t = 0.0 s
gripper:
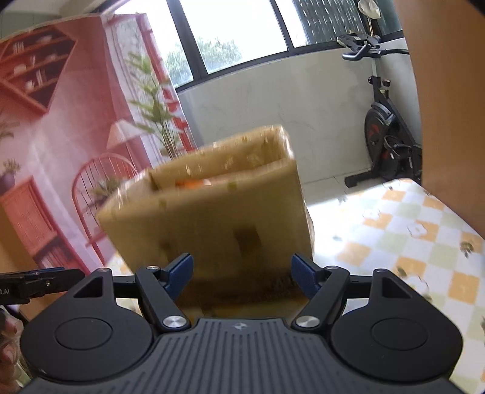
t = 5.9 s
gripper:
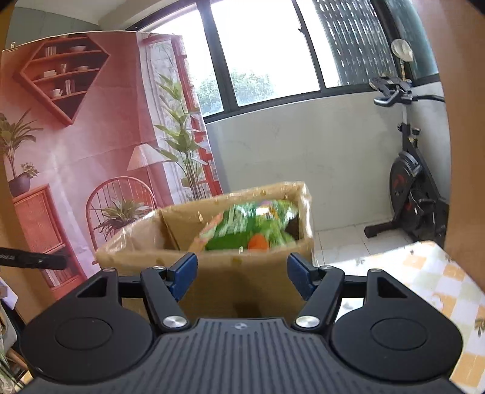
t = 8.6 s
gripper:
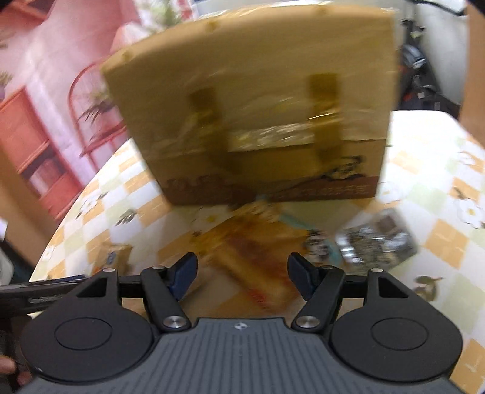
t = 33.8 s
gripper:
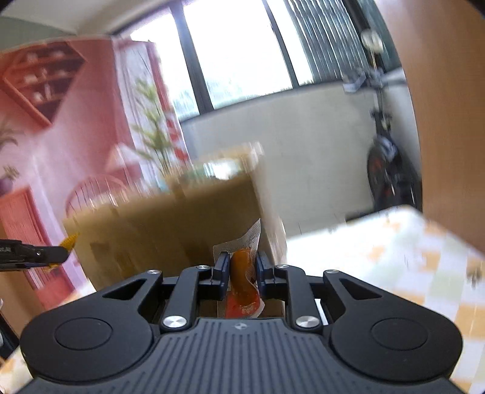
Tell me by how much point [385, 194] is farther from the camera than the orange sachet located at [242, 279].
Roughly 115.5 cm
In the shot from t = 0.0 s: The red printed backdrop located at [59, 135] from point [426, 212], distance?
Roughly 142.3 cm
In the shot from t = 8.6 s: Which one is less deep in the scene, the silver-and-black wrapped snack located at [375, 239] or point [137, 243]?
The silver-and-black wrapped snack located at [375, 239]
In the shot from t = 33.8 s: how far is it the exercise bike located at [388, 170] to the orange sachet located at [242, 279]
Roughly 105.6 cm
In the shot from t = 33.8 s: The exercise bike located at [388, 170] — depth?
Roughly 89.2 cm
